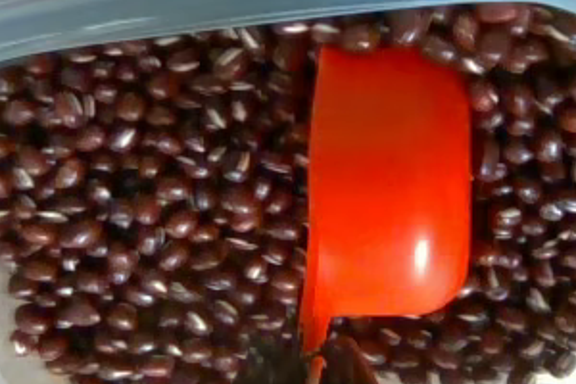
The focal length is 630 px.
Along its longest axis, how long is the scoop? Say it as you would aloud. five centimetres
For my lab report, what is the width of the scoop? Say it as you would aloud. three centimetres
